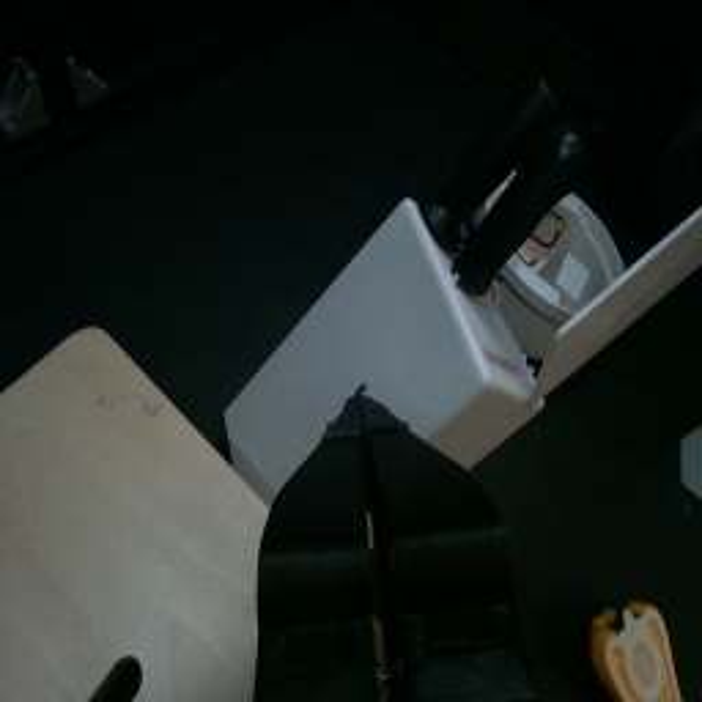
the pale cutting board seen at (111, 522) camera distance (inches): 4.8
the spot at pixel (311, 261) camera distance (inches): 13.1
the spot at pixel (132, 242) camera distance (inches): 11.8
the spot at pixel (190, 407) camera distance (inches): 10.3
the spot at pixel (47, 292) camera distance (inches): 10.6
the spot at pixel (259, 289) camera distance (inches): 12.2
